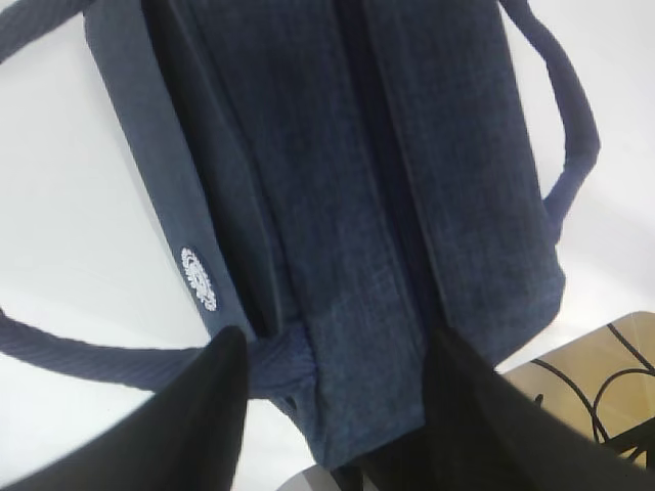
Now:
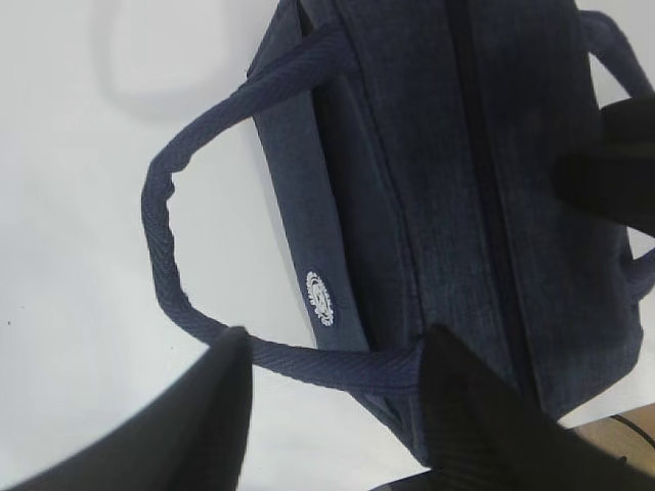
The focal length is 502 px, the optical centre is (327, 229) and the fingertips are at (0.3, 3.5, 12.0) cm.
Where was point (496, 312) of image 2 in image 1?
[398, 273]
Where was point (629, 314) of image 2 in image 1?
[554, 260]
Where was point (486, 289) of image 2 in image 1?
[383, 248]
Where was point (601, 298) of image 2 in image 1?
[526, 244]
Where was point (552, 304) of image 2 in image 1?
[469, 258]
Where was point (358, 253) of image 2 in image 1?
[227, 215]
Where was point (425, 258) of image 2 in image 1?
[291, 214]
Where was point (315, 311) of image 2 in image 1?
[197, 295]
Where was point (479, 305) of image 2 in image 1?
[375, 267]
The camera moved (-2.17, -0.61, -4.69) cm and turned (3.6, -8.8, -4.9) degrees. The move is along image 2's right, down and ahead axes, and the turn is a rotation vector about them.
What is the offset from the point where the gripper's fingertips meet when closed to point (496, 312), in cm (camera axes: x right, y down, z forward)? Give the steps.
In image 1: (398, 273)
Lens distortion: small
Without the rotation = (398, 273) rotated by (-3.6, 8.8, 4.9) degrees = (474, 317)
Disparity in x = 474 - 496 = -22 px
Pixels from centre = 474 - 327 = 147 px
Depth = (focal length * move right - pixels from centre * move ahead) / disparity = (502 * (-2.17) - 147 * (-4.69)) / (-22) = (-1089.34 - (-689.43)) / (-22) = -399.91 / (-22) = 18.2 cm
Right of the camera = (x - centre x) * depth / focal length = (496 - 327) * 18.2 / 502 = 6.1 cm
Down from the camera = (y - centre y) * depth / focal length = (312 - 229) * 18.2 / 502 = 3.0 cm
Offset = (right, down, depth) - fingertips = (6.1, 3.0, 18.2) - (0.3, 3.5, 12.0) = (5.8, -0.5, 6.2) cm
Between the fingers? no
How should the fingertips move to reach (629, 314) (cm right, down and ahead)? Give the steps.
In image 1: (554, 260)
Lens distortion: small
Without the rotation = (554, 260) rotated by (-3.6, 8.8, 4.9) degrees = (651, 321)
Disparity in x = 651 - 629 = 22 px
Pixels from centre = 651 - 327 = 324 px
Depth = (focal length * move right - pixels from centre * move ahead) / disparity = (502 * (-2.17) - 324 * (-4.69)) / 22 = (-1089.34 - (-1519.56)) / 22 = 430.22 / 22 = 19.6 cm
Right of the camera = (x - centre x) * depth / focal length = (629 - 327) * 19.6 / 502 = 11.8 cm
Down from the camera = (y - centre y) * depth / focal length = (314 - 229) * 19.6 / 502 = 3.3 cm
Offset = (right, down, depth) - fingertips = (11.8, 3.3, 19.6) - (0.3, 3.5, 12.0) = (11.5, -0.2, 7.6) cm
Between the fingers? no
